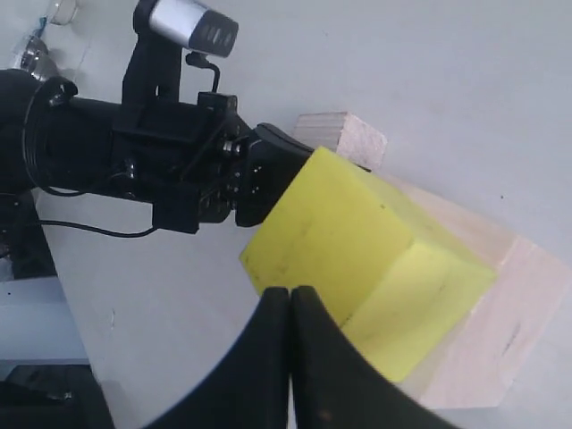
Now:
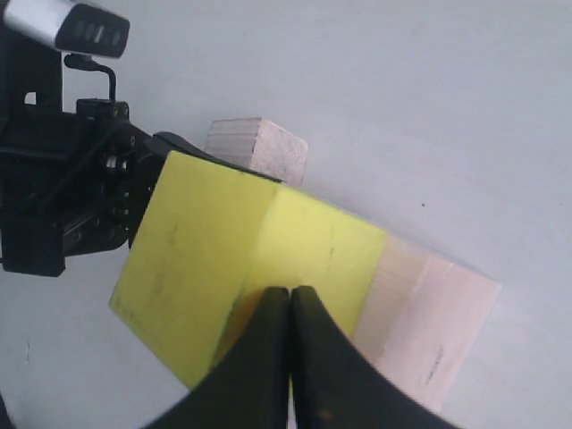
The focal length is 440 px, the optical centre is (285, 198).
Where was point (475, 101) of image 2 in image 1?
[558, 100]
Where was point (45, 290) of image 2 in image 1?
[129, 264]
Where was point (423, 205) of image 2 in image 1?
[502, 197]
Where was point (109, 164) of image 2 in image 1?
[225, 148]
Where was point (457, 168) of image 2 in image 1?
[537, 163]
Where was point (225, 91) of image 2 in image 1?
[305, 87]
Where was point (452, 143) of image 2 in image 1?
[533, 139]
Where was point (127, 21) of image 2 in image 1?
[236, 24]
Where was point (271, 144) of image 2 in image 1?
[354, 136]
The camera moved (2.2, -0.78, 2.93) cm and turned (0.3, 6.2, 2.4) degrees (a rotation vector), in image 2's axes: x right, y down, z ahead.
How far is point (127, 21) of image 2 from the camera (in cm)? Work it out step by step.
Match in image 1: (236, 24)
Lens distortion: small
With the camera's turn undone = (236, 24) rotated by (-0.3, -6.2, -2.4) degrees = (180, 27)
Parallax in x = 180 - 127 = 53 px
Pixels from centre = 180 - 285 = -105 px
Depth = (focal length * move right - pixels from centre * move ahead) / parallax = (440 * 2.2 - (-105) * 2.93) / 53 = (968 - (-307.65)) / 53 = 1275.65 / 53 = 24.1 cm
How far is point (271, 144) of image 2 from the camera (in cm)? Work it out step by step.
Match in image 1: (354, 136)
Lens distortion: small
With the camera's turn undone = (354, 136) rotated by (-0.3, -6.2, -2.4) degrees = (303, 137)
Parallax in x = 303 - 271 = 32 px
Pixels from centre = 303 - 285 = 18 px
Depth = (focal length * move right - pixels from centre * move ahead) / parallax = (440 * 2.2 - 18 * 2.93) / 32 = (968 - 52.74) / 32 = 915.26 / 32 = 28.6 cm
